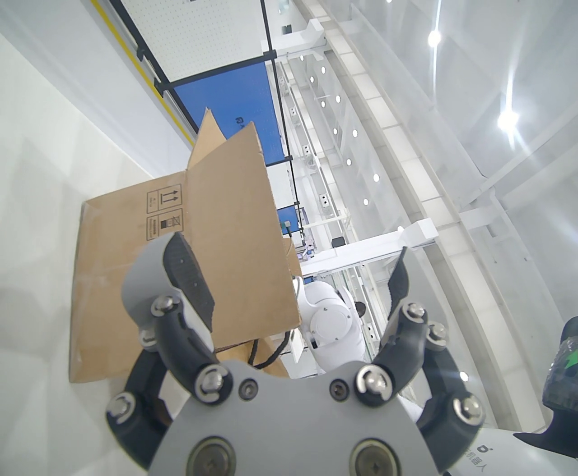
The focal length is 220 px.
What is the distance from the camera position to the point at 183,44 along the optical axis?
175.0 centimetres

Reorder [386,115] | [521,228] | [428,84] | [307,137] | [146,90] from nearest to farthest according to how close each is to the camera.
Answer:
1. [146,90]
2. [521,228]
3. [428,84]
4. [386,115]
5. [307,137]

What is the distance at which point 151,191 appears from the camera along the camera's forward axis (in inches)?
11.20

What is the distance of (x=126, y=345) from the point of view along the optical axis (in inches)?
8.74

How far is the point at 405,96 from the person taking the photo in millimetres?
6583

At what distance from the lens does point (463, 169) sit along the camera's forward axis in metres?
5.549

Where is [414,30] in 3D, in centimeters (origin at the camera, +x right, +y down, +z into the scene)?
(331.2, -580.4, 552.8)

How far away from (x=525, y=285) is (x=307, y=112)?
29.726ft

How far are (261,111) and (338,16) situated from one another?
931.4 centimetres

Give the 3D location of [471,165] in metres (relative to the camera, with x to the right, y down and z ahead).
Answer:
(4.497, -1.859, 5.292)

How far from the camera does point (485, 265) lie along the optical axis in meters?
5.640

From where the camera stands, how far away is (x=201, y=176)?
0.272 meters

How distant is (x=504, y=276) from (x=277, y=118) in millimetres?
6818

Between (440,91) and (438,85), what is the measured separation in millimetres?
185

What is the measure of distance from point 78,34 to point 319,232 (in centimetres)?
735.4

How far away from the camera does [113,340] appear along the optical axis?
22.5 centimetres

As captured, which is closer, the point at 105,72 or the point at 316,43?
the point at 105,72

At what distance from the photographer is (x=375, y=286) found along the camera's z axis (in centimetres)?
779.8

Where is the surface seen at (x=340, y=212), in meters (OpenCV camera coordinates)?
(1.755, -0.956, 8.265)

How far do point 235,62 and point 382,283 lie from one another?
7.667 m

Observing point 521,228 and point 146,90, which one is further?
point 521,228

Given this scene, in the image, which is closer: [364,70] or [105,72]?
[105,72]

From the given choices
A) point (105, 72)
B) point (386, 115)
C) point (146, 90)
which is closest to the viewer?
point (105, 72)
